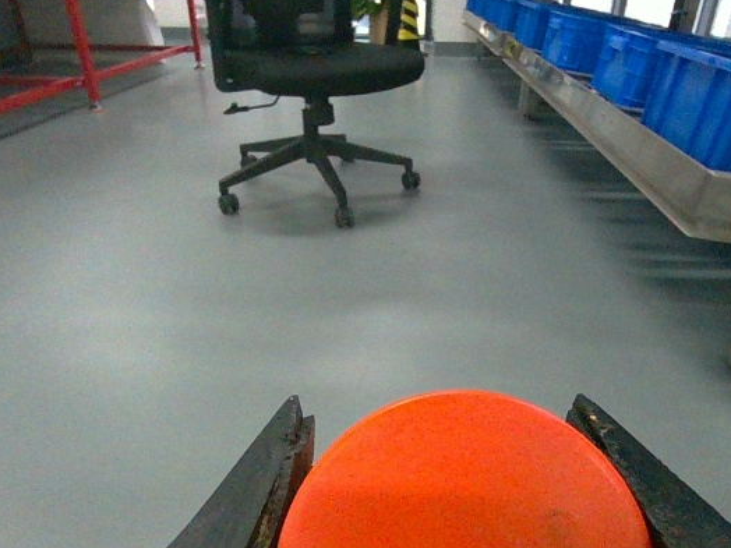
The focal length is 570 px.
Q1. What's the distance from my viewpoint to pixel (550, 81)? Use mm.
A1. About 1700 millimeters from the camera.

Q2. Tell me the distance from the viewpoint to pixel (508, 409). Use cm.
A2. Its depth is about 7.0 centimeters.

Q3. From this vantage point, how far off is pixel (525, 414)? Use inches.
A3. Close to 2.8 inches.

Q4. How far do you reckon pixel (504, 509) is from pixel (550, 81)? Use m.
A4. I get 1.832 meters.

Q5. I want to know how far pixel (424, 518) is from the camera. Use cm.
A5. Depth: 6.5 centimeters.

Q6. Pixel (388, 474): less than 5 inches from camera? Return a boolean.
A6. true

